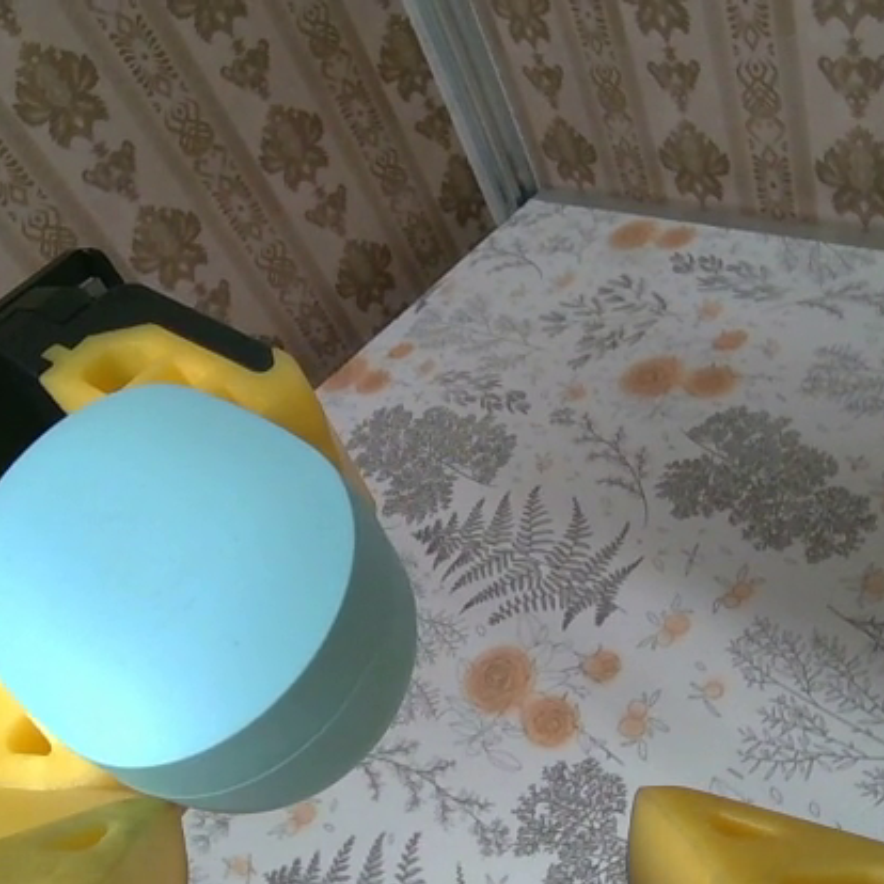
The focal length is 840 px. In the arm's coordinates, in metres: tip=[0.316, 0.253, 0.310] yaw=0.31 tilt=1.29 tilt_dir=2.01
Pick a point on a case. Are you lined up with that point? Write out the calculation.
Case: pixel (167, 577)
Spot straight below the gripper: (407, 829)
Error right in the picture ≈ -0.009 m
Error up in the picture ≈ 0.012 m
Picture right, in the arm's axes = (cos(yaw), sin(yaw)) = (cos(0.31), sin(0.31)) = (0.952, 0.305)
Picture up, in the arm's axes = (-sin(yaw), cos(yaw)) = (-0.305, 0.952)
Move = error right × picture right + error up × picture up = -0.009 × (0.952, 0.305) + 0.012 × (-0.305, 0.952) = (-0.012, 0.009) m
New position = tip + move = (0.316, 0.253) + (-0.012, 0.009) = (0.304, 0.262) m
Distance to move = √((-0.012)² + 0.009²) = 0.015 m
Lined up (within 0.02 m)? 0.015 < 0.02, so yes
